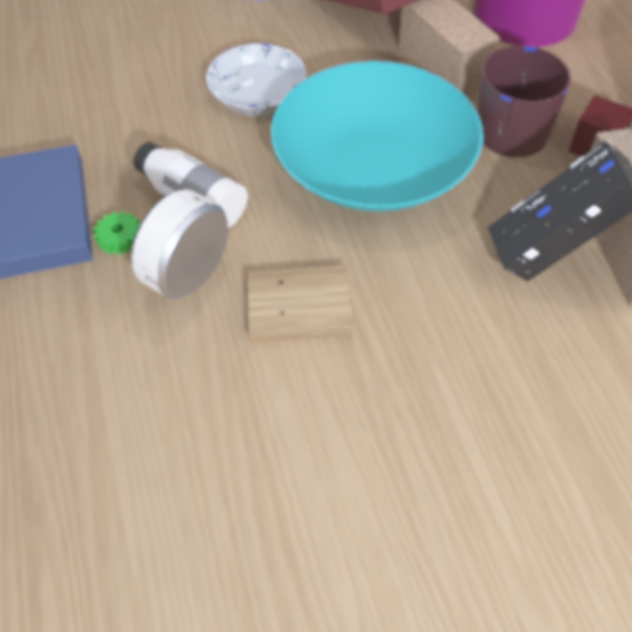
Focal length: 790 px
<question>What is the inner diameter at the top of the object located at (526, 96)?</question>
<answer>~7.7 cm</answer>
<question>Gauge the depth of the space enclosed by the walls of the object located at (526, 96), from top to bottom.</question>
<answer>~6.7 cm</answer>
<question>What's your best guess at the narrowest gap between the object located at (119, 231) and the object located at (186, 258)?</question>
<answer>~4.1 cm</answer>
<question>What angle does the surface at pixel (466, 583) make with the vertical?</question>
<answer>~90 deg</answer>
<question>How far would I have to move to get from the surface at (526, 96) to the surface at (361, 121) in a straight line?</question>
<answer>~16.6 cm</answer>
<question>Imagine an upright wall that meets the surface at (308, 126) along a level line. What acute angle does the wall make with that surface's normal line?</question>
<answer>~36 deg</answer>
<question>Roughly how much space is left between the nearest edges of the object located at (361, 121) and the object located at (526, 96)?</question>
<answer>~0.7 cm</answer>
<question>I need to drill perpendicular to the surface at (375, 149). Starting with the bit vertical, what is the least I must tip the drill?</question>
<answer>~0 deg</answer>
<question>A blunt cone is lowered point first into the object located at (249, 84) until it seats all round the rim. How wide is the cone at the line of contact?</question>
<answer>~9.6 cm</answer>
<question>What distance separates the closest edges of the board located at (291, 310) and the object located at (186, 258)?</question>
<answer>~2.7 cm</answer>
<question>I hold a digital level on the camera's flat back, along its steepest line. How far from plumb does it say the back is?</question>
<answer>~56 deg</answer>
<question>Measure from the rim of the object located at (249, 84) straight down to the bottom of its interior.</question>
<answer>~1.5 cm</answer>
